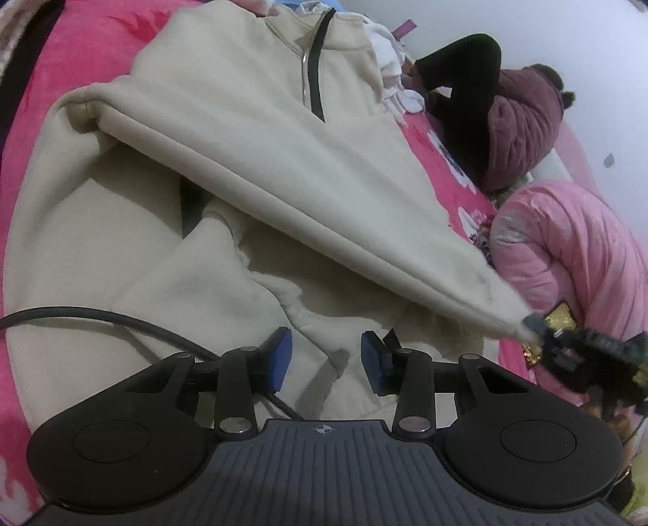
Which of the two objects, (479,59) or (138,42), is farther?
(479,59)

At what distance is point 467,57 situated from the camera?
0.732 m

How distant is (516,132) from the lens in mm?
769

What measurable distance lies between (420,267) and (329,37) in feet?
1.046

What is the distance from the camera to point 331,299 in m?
0.187

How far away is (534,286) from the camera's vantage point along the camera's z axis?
0.496 metres

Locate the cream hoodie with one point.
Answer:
[251, 170]

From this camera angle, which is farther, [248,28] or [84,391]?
[248,28]

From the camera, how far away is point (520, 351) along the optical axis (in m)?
0.489

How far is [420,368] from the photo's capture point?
0.089m

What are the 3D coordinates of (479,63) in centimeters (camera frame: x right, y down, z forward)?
(49.0, -64.9, 71.6)

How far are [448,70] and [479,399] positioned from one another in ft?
3.586

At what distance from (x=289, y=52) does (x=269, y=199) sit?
0.267 m

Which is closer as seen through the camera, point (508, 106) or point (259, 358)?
point (259, 358)

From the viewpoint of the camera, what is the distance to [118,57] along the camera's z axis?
6.18 inches

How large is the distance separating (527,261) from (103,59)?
695 mm

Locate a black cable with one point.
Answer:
(103, 314)

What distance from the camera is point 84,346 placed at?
9.0 centimetres

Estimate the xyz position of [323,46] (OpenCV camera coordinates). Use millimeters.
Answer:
(-3, -271, 303)
